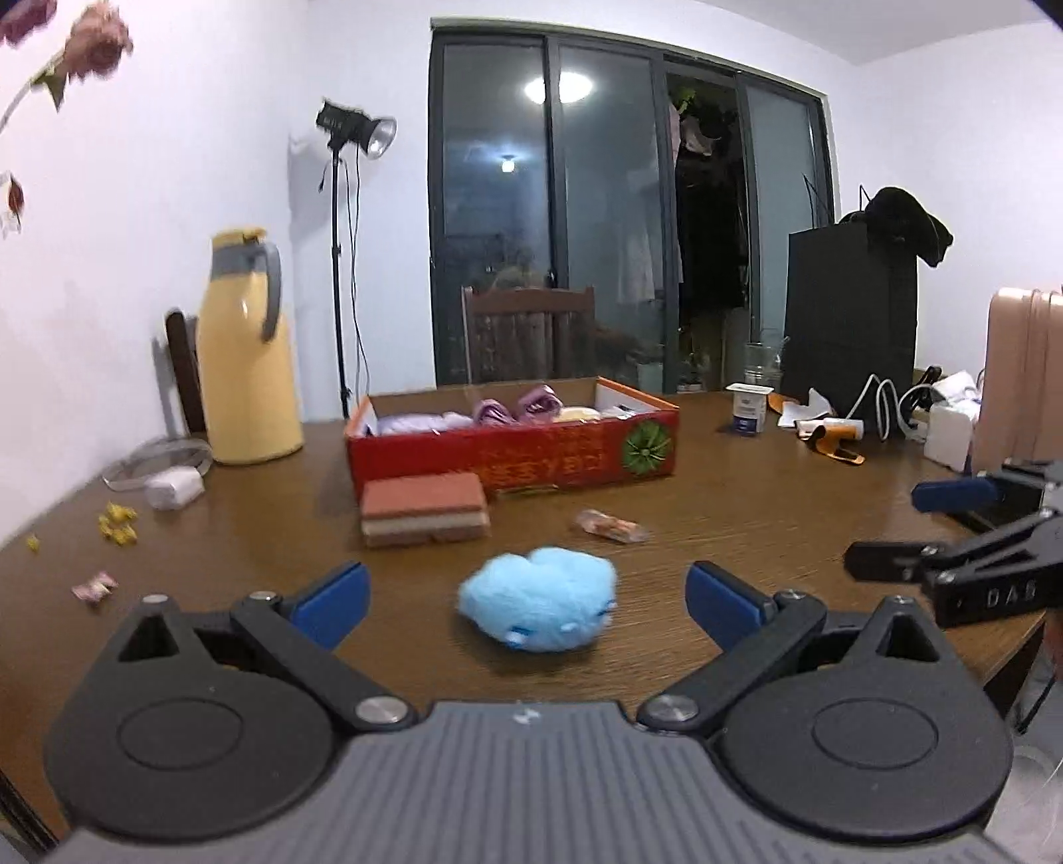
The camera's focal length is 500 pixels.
Operator: distance from the red cardboard box at [515, 451] to the fluffy blue plush at [537, 605]? [centimeters] Digits only.
Robot: 22.9
Operator: Teleop here, how wide is the fluffy blue plush so I can set the jaws? [centimeters] Digits only.
Robot: 9.0
Operator: If you stretched a string from the glossy brown wooden table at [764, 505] straight to the layered rectangular sponge block at [425, 509], how long would it be? [centimeters] Digits only.
Robot: 30.7
Operator: Which of these two is further from the camera: the red cardboard box, the layered rectangular sponge block?
Robot: red cardboard box
